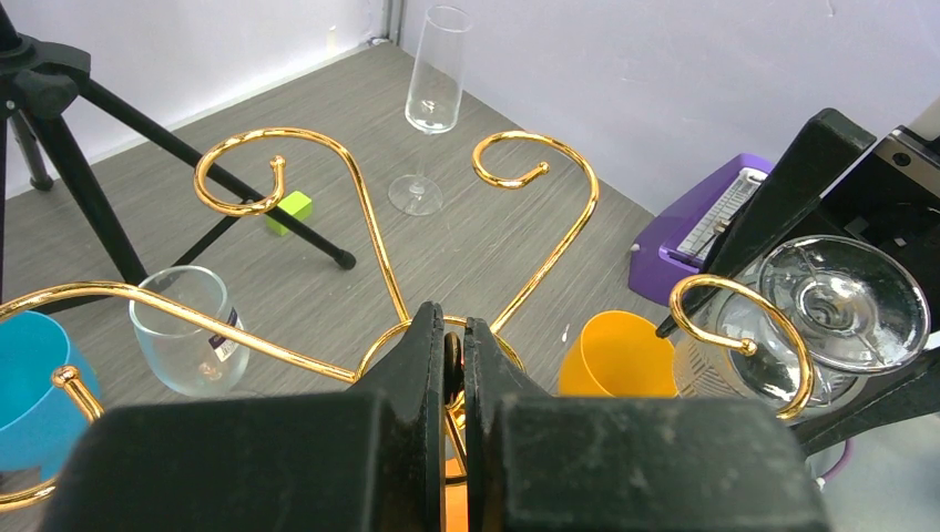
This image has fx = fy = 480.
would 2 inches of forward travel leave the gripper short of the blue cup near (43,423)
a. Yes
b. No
b. No
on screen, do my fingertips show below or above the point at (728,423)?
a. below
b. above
b. above
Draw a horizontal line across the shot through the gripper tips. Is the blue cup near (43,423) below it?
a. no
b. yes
b. yes
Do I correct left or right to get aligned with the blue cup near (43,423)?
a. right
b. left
b. left
